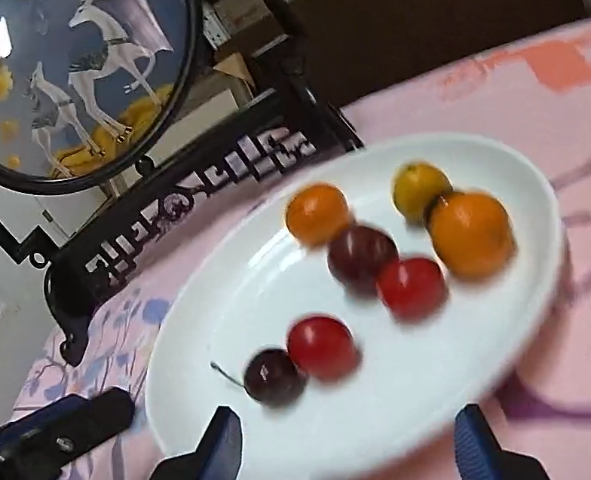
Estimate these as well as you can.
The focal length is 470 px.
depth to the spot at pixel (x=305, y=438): 20.5cm
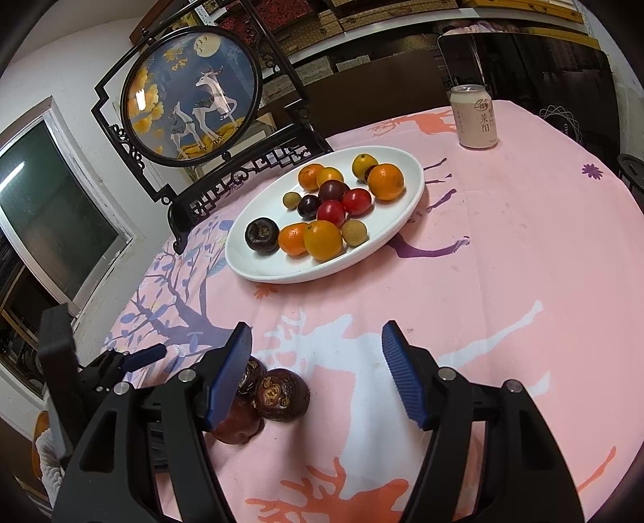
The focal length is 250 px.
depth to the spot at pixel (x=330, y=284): 22.6cm
